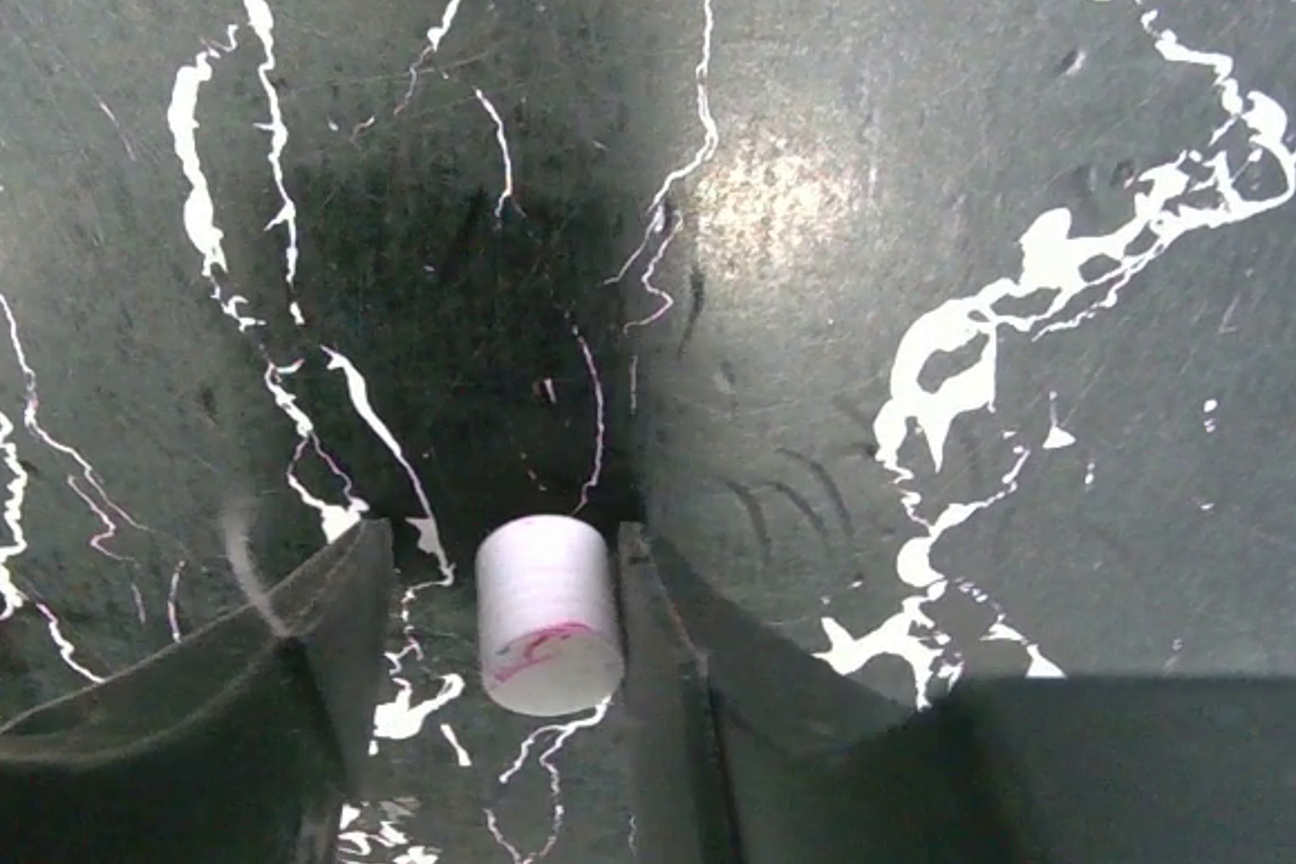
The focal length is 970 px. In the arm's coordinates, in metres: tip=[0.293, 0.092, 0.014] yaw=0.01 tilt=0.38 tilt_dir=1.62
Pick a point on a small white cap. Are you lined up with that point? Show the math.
Small white cap: at (545, 585)
Where the gripper would land: (498, 543)
Error right in the image ≈ 0.007 m
Error up in the image ≈ 0.003 m
Image right, in the arm's axes = (cos(yaw), sin(yaw)) = (cos(0.01), sin(0.01)) = (1.000, 0.010)
Image up, in the arm's axes = (-sin(yaw), cos(yaw)) = (-0.010, 1.000)
Move = error right * image right + error up * image up = 0.007 * (1.000, 0.010) + 0.003 * (-0.010, 1.000) = (0.007, 0.003) m
Target = tip + move = (0.293, 0.092) + (0.007, 0.003) = (0.300, 0.095) m
Length of the move = sqrt(0.007^2 + 0.003^2) = 0.008 m
Lined up (within 0.02 m)? 0.008 < 0.02, so yes
